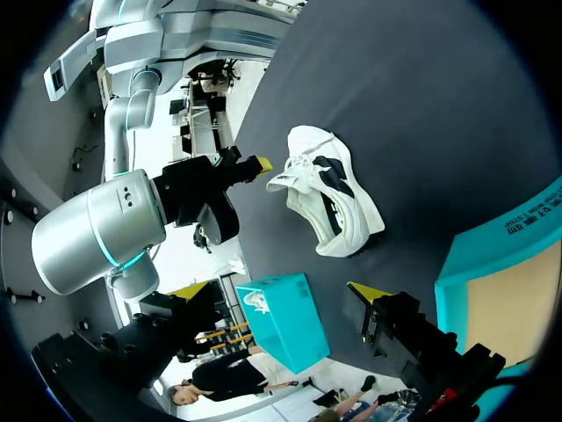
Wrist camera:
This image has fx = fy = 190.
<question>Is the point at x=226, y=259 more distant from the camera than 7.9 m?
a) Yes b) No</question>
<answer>b</answer>
